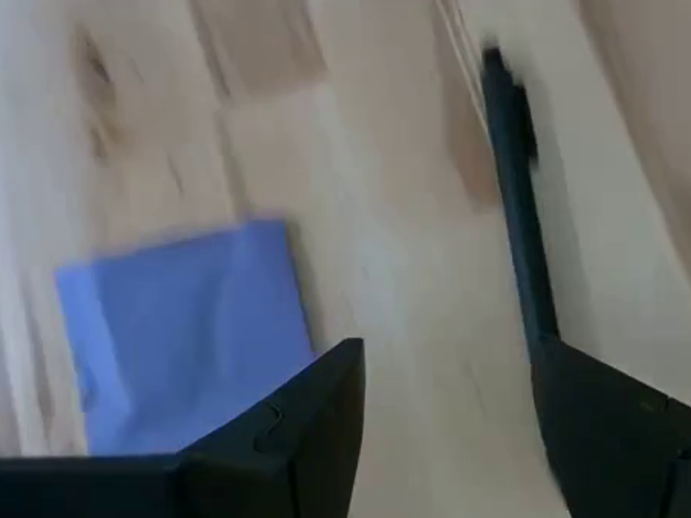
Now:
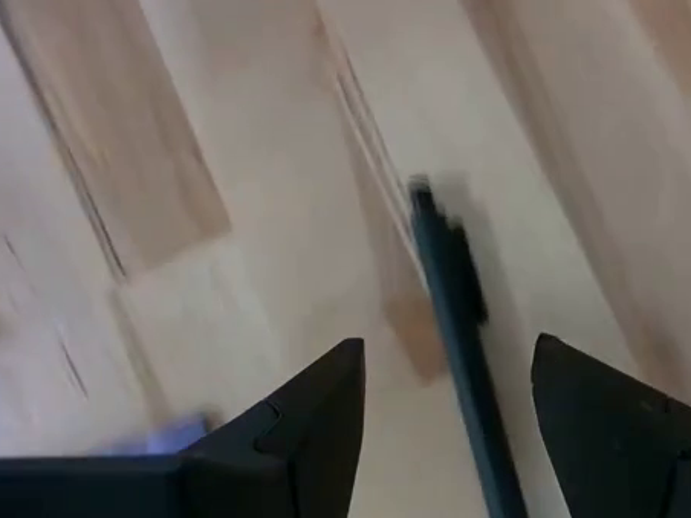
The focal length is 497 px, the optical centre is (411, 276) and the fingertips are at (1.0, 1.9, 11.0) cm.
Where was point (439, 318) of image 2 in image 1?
[497, 158]
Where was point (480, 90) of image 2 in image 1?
out of view
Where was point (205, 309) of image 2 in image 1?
[296, 134]
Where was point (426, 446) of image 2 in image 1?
[474, 267]
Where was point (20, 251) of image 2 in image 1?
[144, 74]
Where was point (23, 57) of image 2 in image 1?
out of view
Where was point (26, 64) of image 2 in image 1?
out of view
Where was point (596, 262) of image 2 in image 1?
[633, 127]
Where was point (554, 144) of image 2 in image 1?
[606, 29]
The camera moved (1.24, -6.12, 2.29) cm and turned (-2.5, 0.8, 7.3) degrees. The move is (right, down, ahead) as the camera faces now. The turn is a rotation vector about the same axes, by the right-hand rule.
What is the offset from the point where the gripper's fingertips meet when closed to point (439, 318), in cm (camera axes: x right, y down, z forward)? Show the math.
Match in image 1: (497, 158)
Lens distortion: small
Without the rotation = (497, 158) rotated by (2.5, -0.8, -7.3) degrees = (474, 125)
Disparity in y = 125 − 318 = -193 px
Pixels from centre = 125 − 276 = -151 px
Depth = (focal length × move down − pixels from centre × move ahead) / disparity = (497 × (-6.12) − (-151) × 2.29) / (-193) = (-3041.64 − (-345.79)) / (-193) = -2695.85 / (-193) = 14.0 cm
Right of the camera = (x − centre x) × depth / focal length = (439 − 411) × 14.0 / 497 = 0.8 cm
Down from the camera = (y − centre y) × depth / focal length = (318 − 276) × 14.0 / 497 = 1.2 cm
Offset = (right, down, depth) − fingertips = (0.8, 1.2, 14.0) − (1.0, 1.9, 11.0) = (-0.2, -0.7, 3.0) cm
Would closing now pinch that exact spot? no
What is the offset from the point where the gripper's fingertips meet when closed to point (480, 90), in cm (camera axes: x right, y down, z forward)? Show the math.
Match in image 1: out of view, so can't triangulate
Depth by eye ≈ 14.7 cm
Right of the camera = (x − centre x) × depth / focal length = (480 − 411) × 14.7 / 497 = 2.0 cm
Down from the camera = (y − centre y) × depth / focal length = (90 − 276) × 14.7 / 497 = -5.5 cm
Offset = (right, down, depth) − fingertips = (2.0, -5.5, 14.7) − (1.0, 1.9, 11.0) = (1.0, -7.4, 3.7) cm
Would closing now pinch that exact spot? no
